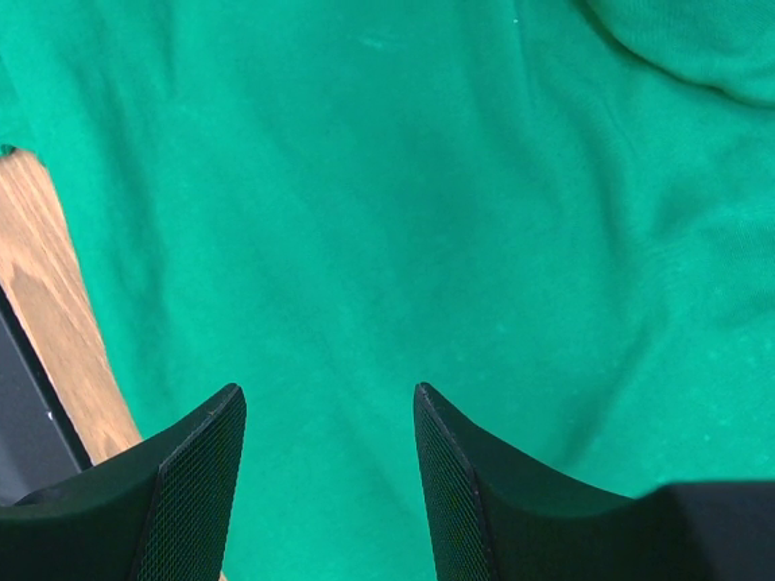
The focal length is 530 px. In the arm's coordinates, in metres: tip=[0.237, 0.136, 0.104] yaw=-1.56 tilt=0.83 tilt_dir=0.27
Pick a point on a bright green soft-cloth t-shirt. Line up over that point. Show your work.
Bright green soft-cloth t-shirt: pixel (336, 202)
Going straight down, the gripper lands at: (386, 354)
Offset right in the image ≈ -0.022 m
Offset up in the image ≈ 0.067 m
Image right, in the arm's axes = (cos(yaw), sin(yaw)) = (cos(-1.56), sin(-1.56)) = (0.011, -1.000)
Image up, in the arm's axes = (-sin(yaw), cos(yaw)) = (1.000, 0.011)
Move = offset right · image right + offset up · image up = -0.022 · (0.011, -1.000) + 0.067 · (1.000, 0.011) = (0.067, 0.023) m
Target = tip + move = (0.237, 0.136) + (0.067, 0.023) = (0.304, 0.159) m
Distance to move = √(0.067² + 0.023²) = 0.071 m
Lined up before moving (within 0.02 m)? 0.071 ≥ 0.02, so no
